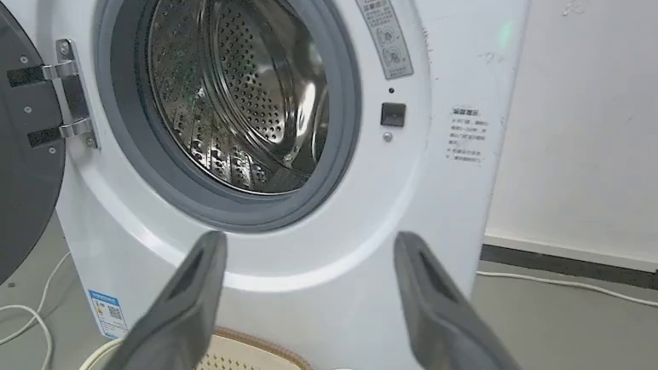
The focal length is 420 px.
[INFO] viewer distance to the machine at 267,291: 52.9 cm.
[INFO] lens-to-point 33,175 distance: 49.6 cm.
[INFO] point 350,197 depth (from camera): 45.6 cm.
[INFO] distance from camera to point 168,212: 56.0 cm.
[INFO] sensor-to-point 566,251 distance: 92.9 cm.
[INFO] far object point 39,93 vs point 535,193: Point 535,193.
